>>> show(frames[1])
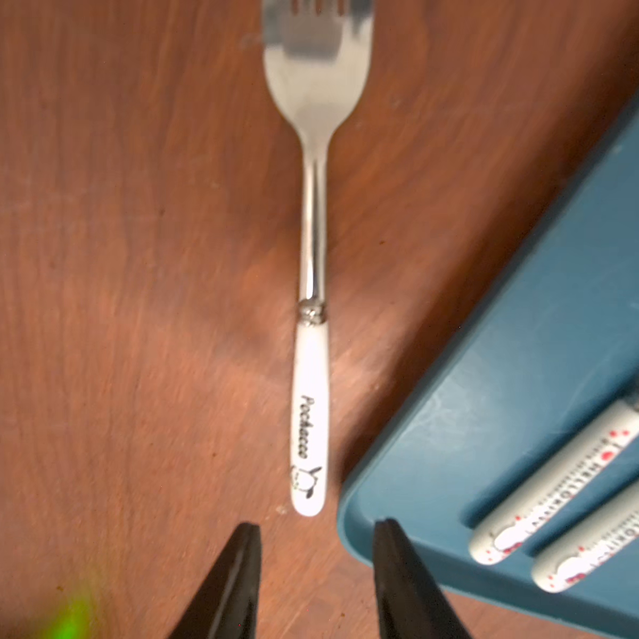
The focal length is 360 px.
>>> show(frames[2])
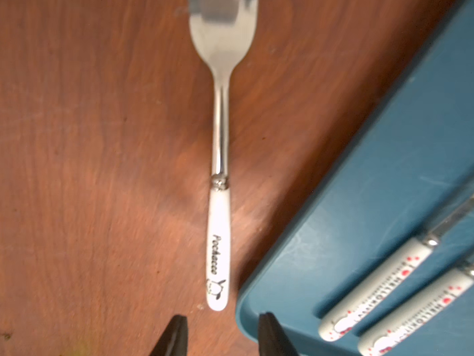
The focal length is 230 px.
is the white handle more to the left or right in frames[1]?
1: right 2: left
1
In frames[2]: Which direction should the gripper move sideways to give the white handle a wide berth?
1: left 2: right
1
